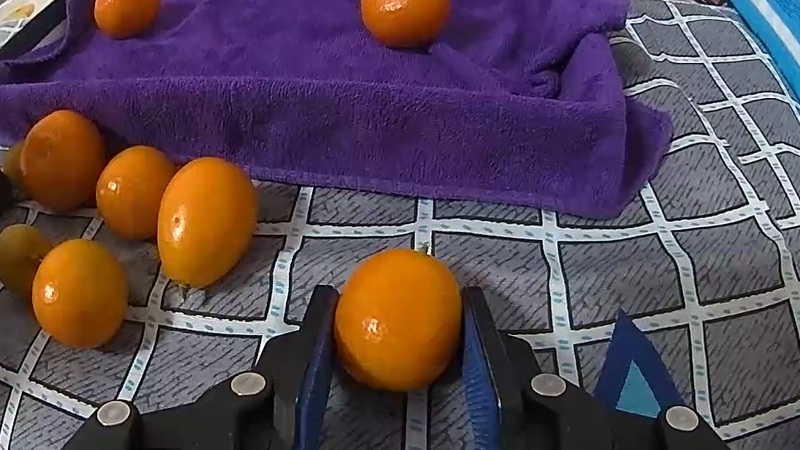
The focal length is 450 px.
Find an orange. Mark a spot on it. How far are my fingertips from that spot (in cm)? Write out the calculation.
Where the fingertips would meet: at (401, 309), depth ~ 12.9 cm
Orange: at (398, 323), depth ~ 9.8 cm
Ahead = object depth - fingertip depth = 9.8 - 12.9 = -3.1 cm
Right of the fingertips ~ -0.1 cm
Down from the fingertips ~ -0.6 cm
Distance = sqrt(ahead**2 + right**2 + down**2) = sqrt((-3.1)**2 + (-0.1)**2 + (-0.6)**2) = 3.2 cm
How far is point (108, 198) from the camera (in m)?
0.132
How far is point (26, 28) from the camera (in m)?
0.206
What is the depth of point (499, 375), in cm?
7.9
